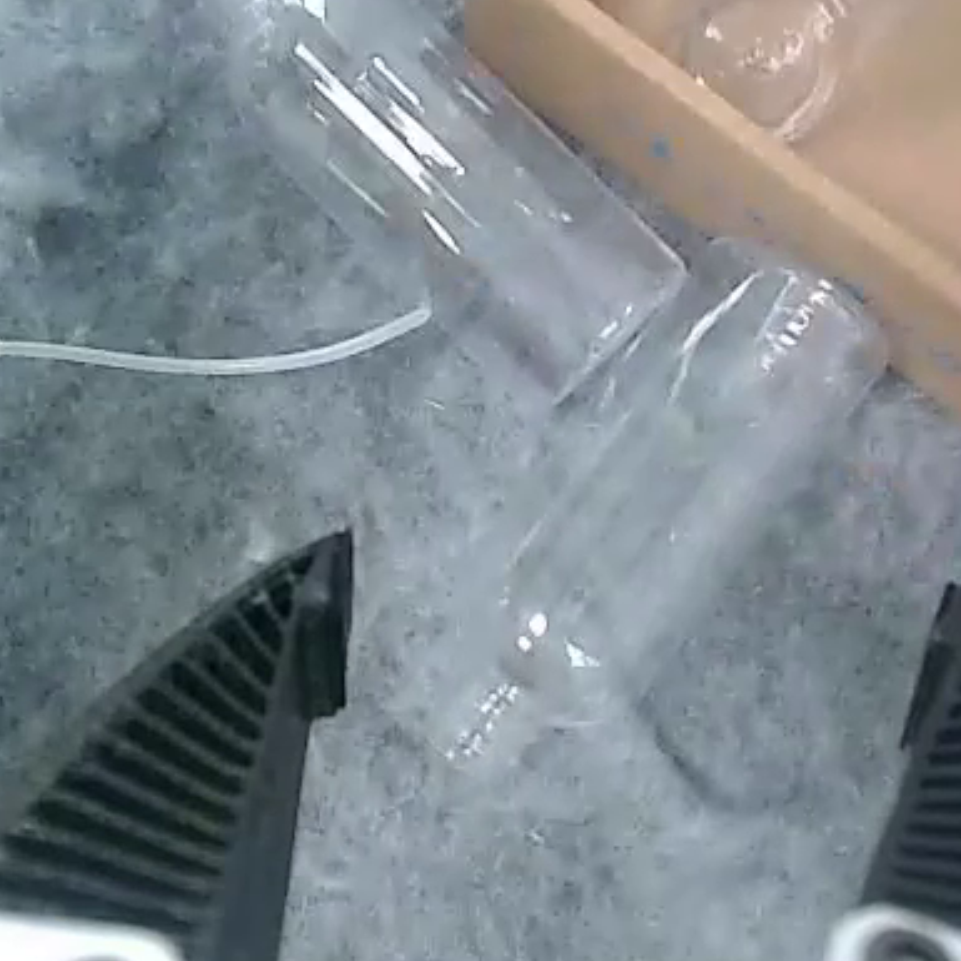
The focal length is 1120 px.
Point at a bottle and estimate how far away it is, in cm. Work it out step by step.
Pixel: (395, 128)
Edges: (336, 221), (482, 71)
Size in pixels = √((482 - 336)² + (221 - 71)²) = 209 px
True size ≈ 4.6 cm
Depth = focal length · true size / size in pixels = 1120 · 4.6 / 209 = 24.7 cm
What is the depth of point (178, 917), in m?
0.084
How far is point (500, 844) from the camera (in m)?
0.231
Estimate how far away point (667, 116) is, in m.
0.213
